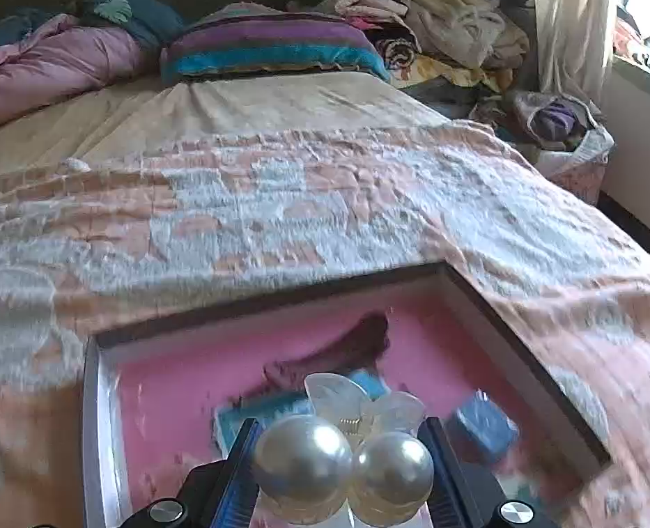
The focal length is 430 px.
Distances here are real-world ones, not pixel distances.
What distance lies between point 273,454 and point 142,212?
44.7 cm

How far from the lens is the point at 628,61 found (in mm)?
1313

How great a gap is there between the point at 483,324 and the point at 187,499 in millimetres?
299

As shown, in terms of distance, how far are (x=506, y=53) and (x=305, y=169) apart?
57.36 inches

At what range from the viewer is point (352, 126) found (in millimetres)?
760

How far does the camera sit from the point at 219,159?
597 mm

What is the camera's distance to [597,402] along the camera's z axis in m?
0.286

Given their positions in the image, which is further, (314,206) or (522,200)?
(522,200)

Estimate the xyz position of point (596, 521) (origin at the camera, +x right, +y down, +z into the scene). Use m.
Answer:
(0.187, 0.168, 0.210)

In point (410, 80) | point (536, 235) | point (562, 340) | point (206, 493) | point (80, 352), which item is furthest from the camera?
point (410, 80)

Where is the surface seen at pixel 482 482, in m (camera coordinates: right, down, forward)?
(0.035, 0.047, 0.080)

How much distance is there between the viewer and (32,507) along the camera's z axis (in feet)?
0.640

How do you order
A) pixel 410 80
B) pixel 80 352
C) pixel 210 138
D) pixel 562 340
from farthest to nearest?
1. pixel 410 80
2. pixel 210 138
3. pixel 562 340
4. pixel 80 352

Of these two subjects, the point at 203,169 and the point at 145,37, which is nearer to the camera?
the point at 203,169

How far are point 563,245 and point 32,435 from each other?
577 mm

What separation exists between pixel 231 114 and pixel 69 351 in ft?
1.970

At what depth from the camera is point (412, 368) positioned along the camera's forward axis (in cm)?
31.3

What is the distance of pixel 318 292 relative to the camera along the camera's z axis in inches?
13.43

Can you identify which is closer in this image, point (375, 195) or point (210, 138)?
point (375, 195)

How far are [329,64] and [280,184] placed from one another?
713mm

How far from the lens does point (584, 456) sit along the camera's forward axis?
0.752 feet

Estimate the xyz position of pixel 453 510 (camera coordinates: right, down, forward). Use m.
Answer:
(0.026, 0.049, 0.074)

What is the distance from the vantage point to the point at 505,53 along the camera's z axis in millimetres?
1548
